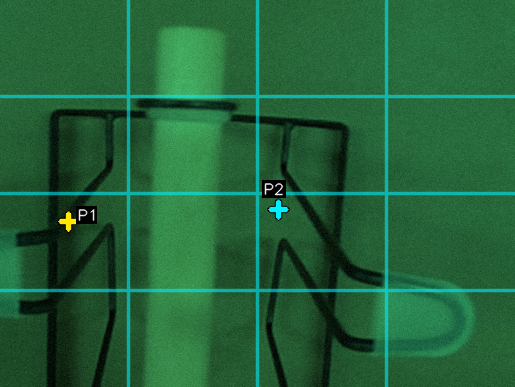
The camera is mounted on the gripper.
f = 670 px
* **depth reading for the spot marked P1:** 11.8 inches
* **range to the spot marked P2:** 12.2 inches
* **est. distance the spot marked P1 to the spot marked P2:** 3.8 inches
